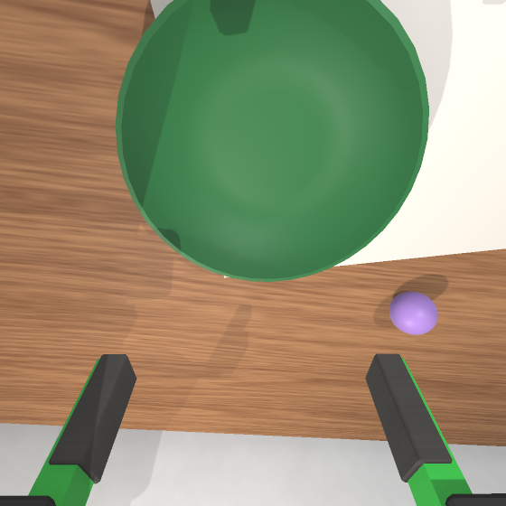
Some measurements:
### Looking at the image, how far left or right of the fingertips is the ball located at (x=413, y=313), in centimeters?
Best guess: 14.2 centimeters to the right.

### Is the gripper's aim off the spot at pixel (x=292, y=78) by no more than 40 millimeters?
No

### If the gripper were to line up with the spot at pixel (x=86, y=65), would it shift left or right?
Left, judging by the image.

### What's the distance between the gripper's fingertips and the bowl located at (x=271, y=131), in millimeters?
That's about 143 millimeters.

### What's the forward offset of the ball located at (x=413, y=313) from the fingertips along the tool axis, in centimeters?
Roughly 11.2 centimeters ahead of the tips.

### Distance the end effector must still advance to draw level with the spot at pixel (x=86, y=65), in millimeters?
That'd be 139 millimeters.

